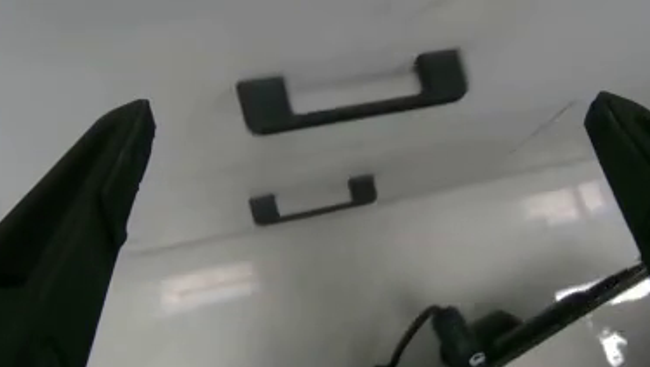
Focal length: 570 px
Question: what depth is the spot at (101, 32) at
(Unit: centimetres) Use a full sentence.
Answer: The range from the camera to the spot at (101, 32) is 19.1 centimetres.

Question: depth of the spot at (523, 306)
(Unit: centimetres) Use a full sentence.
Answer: The z-distance from the camera to the spot at (523, 306) is 58.4 centimetres.

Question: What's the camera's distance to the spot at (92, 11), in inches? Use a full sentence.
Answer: The spot at (92, 11) has a depth from the camera of 7.1 inches.

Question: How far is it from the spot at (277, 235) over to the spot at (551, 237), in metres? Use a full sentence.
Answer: A string stretched from the spot at (277, 235) to the spot at (551, 237) would measure 0.281 metres.

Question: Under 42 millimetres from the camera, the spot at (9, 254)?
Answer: No.

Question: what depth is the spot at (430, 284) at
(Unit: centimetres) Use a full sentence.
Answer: The z-distance from the camera to the spot at (430, 284) is 56.9 centimetres.

